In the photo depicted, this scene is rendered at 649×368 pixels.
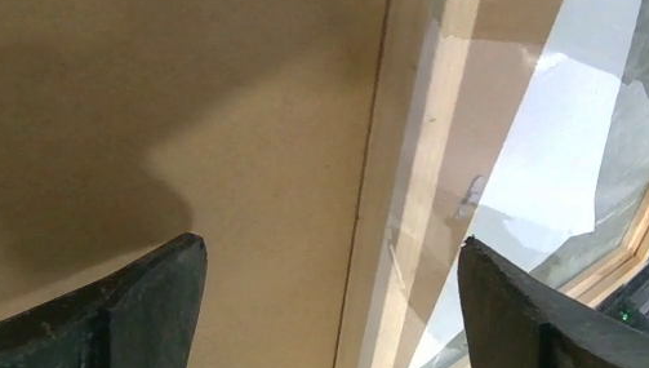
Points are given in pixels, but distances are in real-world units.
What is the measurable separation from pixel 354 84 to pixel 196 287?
0.249ft

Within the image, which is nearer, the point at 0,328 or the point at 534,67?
the point at 0,328

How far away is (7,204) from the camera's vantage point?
0.416 ft

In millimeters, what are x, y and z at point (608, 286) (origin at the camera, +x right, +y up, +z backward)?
(226, -81, -431)

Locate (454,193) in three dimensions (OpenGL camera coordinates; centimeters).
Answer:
(5.7, -0.4, -24.2)

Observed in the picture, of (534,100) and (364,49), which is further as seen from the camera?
(534,100)

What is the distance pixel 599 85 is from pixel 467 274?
0.194 meters

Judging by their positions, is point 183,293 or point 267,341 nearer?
point 183,293

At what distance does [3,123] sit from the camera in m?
0.118

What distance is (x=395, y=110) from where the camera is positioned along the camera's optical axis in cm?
17.2

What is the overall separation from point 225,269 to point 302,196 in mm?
34

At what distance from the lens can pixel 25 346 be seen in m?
0.077

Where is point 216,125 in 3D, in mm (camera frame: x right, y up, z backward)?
(-28, 15, -149)

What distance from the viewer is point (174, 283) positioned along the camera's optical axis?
125mm

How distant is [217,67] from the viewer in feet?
0.460

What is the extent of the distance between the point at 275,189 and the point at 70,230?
60mm

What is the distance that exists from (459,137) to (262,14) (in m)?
0.110

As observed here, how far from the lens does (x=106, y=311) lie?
0.306 feet

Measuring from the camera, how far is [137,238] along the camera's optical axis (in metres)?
0.152

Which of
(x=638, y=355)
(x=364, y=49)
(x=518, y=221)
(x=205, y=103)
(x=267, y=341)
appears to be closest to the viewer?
(x=638, y=355)

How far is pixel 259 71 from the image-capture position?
0.487 feet

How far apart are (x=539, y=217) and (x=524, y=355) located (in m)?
0.247

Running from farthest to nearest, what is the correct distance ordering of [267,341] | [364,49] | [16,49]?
[267,341], [364,49], [16,49]
